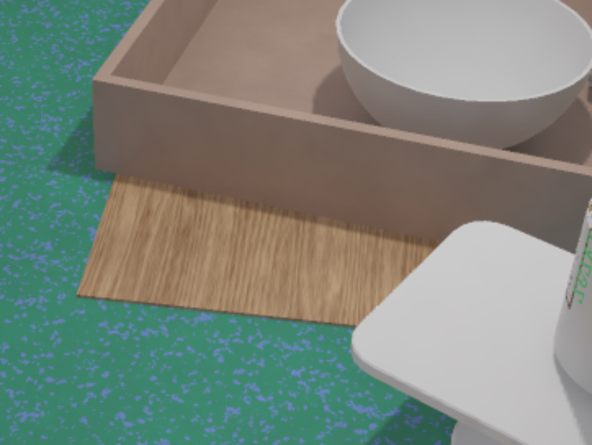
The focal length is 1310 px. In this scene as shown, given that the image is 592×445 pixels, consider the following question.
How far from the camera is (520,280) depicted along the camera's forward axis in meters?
0.74

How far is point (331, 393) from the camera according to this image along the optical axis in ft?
2.56

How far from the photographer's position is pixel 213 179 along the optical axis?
0.92 metres

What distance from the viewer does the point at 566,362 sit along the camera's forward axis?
0.67 meters

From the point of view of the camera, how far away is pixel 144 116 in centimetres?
90.1
